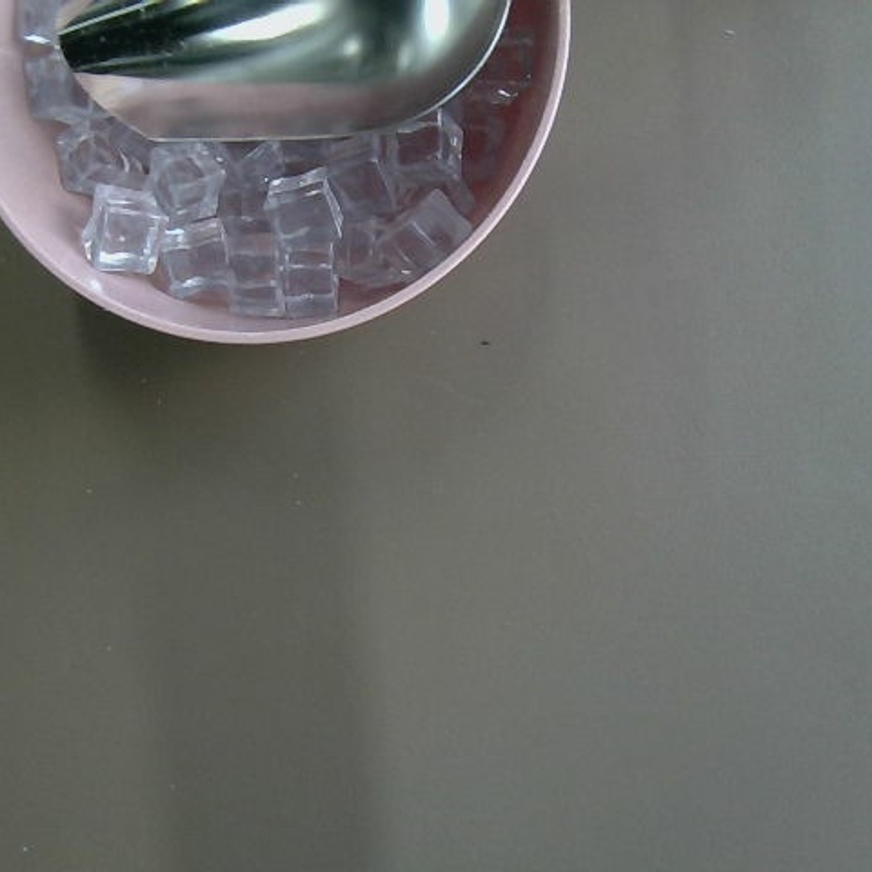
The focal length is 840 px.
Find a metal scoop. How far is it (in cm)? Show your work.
Location: (180, 68)
Edge pixels: (73, 69), (476, 69)
Span in pixels = 476 - 73 = 403 px
Actual span ≈ 13.5 cm
Distance from the camera = focal length · actual span / span in pixels = 840 · 13.5 / 403 = 28.1 cm
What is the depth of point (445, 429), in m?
0.357
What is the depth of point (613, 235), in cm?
35.3
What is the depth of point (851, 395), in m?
0.347
